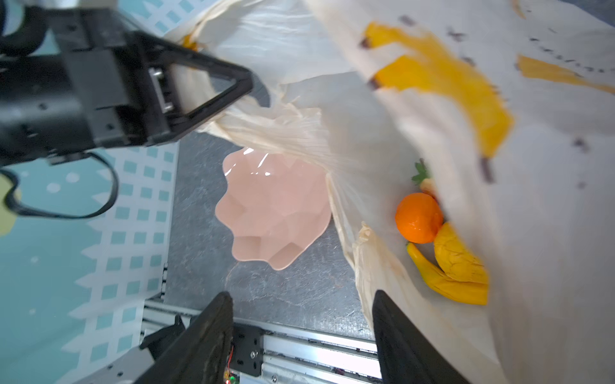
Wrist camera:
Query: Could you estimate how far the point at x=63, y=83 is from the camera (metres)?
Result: Somewhere near 0.126 m.
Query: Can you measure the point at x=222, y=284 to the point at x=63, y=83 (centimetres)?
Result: That's roughly 43.2 cm.
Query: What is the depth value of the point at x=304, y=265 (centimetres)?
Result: The point at x=304, y=265 sits about 38.5 cm away.
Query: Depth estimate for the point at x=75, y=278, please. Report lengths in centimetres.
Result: It's roughly 48.4 cm from the lens.
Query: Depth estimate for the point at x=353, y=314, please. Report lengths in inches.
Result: It's 13.0 in away.
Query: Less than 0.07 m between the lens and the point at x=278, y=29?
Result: nope
